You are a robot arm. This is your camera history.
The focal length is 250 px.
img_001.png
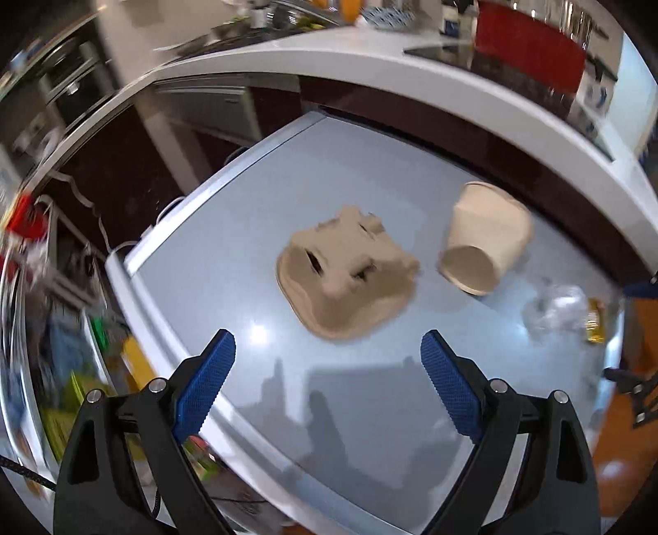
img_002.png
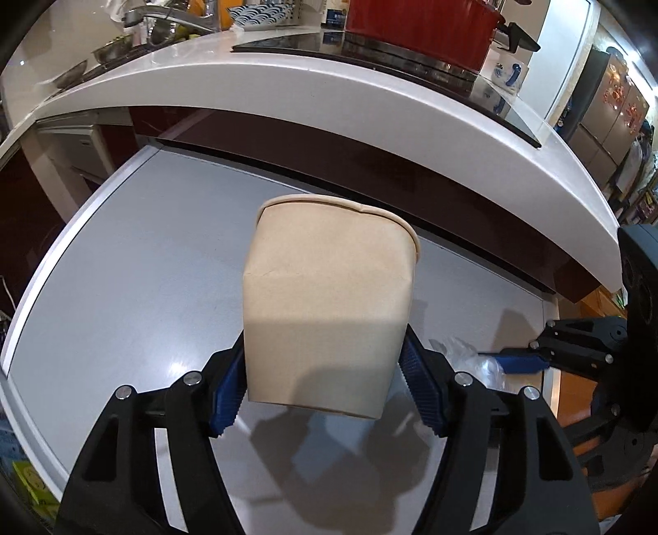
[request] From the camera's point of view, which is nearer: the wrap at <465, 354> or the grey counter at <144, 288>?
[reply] The wrap.
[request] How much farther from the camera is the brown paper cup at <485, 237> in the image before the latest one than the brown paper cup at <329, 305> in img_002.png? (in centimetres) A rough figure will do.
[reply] 7 centimeters.
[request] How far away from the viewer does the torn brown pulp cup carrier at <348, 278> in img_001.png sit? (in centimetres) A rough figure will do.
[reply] 16 centimeters.
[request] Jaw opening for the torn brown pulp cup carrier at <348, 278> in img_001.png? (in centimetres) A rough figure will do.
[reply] 9 centimeters.
